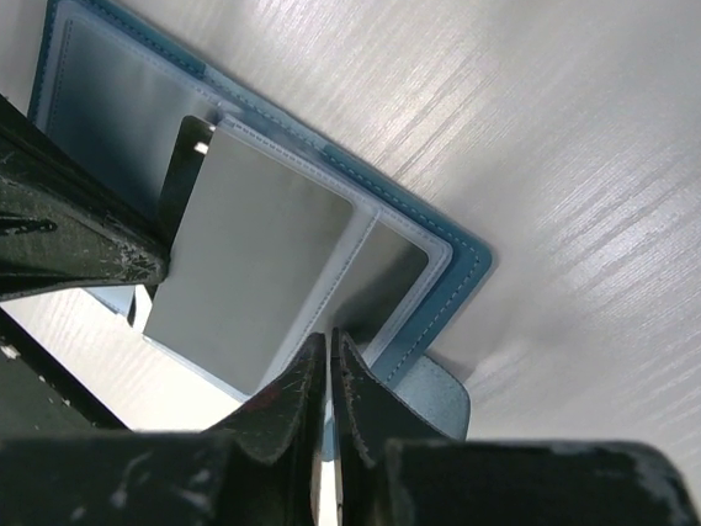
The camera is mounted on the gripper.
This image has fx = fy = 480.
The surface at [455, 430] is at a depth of 15.4 centimetres.
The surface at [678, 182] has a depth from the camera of 11.7 centimetres.
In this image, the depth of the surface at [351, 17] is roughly 12.7 centimetres.
